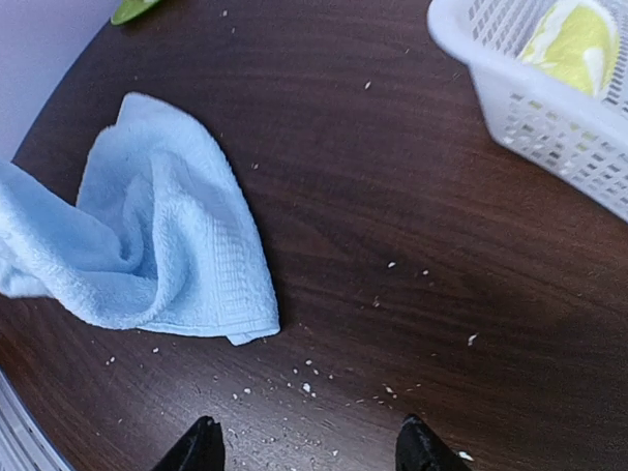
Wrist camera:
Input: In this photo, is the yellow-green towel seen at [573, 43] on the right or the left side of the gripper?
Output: right
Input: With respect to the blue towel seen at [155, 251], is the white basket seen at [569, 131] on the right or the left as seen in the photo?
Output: right
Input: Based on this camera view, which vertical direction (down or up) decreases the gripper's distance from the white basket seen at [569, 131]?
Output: up
